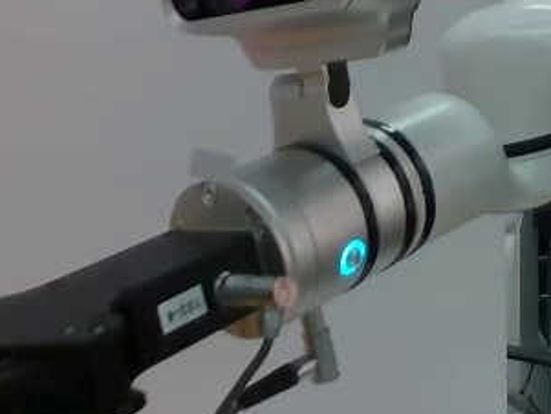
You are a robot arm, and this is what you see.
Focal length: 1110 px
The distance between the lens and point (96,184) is 31.0 in.
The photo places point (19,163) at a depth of 31.3 in.
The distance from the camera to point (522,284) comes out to 101.2 in.
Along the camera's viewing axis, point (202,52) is 30.2 in out.
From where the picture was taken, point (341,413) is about 30.4 in away.
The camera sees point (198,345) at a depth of 30.9 in.
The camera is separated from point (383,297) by 29.9 in.
